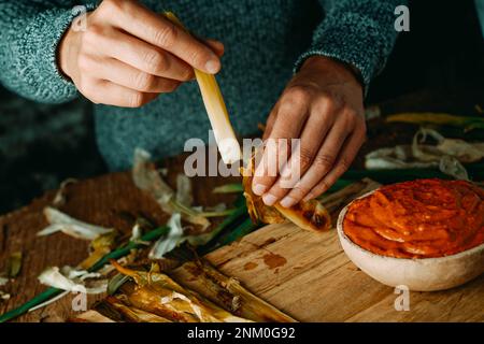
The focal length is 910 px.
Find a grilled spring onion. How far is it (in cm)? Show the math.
Pixel: (215, 110)
Opposite edges: (170, 12), (236, 161)
Span in pixels = sqrt((236 - 170)^2 + (161 - 12)^2) = 163 px
Real span ≈ 16.5 cm
Depth = focal length * real span / span in pixels = 910 * 16.5 / 163 = 92.1 cm
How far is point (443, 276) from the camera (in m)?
0.815
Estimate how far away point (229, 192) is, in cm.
116.0
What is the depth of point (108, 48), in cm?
85.6
